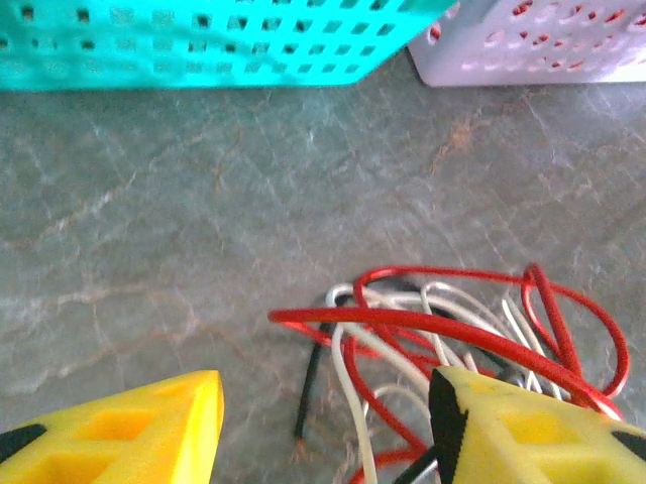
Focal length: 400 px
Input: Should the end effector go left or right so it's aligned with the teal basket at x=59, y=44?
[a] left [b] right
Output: a
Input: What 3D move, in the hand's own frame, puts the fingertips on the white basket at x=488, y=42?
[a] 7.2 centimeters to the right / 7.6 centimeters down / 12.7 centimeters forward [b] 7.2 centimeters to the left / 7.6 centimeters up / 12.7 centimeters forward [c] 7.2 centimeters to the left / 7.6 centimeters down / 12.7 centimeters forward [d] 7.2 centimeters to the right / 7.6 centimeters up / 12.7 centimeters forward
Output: d
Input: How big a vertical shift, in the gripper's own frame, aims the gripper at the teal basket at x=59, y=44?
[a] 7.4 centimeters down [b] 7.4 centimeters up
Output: b
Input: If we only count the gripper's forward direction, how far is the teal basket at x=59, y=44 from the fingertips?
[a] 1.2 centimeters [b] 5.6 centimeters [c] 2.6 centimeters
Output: b
